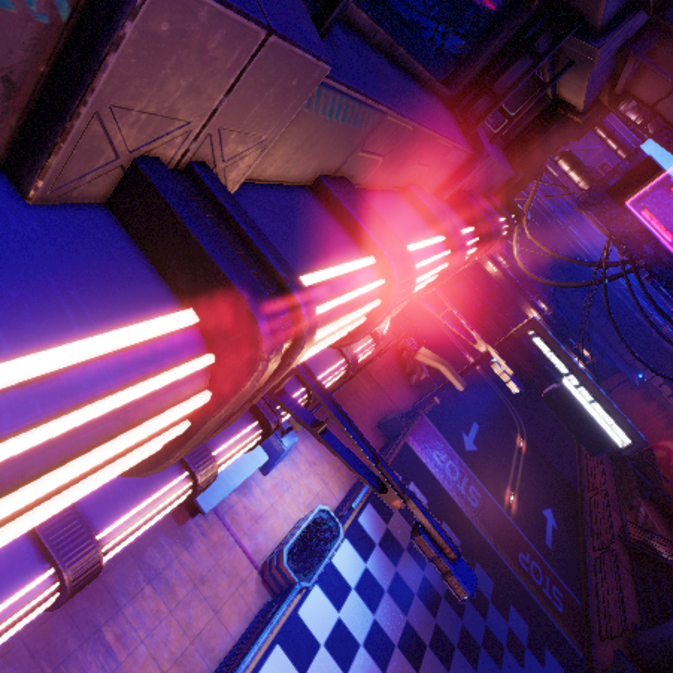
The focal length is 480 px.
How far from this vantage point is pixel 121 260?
4.86 ft

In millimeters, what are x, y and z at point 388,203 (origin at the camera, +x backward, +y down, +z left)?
(-3903, -1136, -448)

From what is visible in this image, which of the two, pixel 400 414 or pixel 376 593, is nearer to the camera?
pixel 376 593

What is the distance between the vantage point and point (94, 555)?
548 cm

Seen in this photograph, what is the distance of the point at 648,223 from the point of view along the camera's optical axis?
1387cm

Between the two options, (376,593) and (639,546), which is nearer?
(376,593)

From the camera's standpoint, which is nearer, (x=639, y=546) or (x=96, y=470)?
(x=96, y=470)

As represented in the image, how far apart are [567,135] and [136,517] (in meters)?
10.2

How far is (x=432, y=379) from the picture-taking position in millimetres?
24611

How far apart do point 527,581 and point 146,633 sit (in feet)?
50.6

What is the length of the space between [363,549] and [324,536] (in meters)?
2.67

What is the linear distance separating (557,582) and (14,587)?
22014 mm

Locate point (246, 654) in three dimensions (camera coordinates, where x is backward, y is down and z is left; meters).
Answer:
(-9.64, 5.73, 1.59)

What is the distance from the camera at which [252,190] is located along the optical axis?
2.36m

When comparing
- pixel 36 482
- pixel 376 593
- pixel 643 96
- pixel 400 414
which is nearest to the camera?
pixel 36 482

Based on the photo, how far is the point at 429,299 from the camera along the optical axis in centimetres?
3238

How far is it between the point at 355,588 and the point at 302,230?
540 inches

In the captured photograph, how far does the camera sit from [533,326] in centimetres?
1558

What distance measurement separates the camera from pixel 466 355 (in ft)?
100

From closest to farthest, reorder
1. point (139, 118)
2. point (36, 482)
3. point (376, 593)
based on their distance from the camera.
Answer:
point (36, 482)
point (139, 118)
point (376, 593)

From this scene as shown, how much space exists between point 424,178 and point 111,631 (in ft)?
32.0

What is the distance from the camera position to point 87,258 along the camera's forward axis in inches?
54.9

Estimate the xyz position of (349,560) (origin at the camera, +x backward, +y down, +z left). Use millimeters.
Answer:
(-14442, 6245, -445)
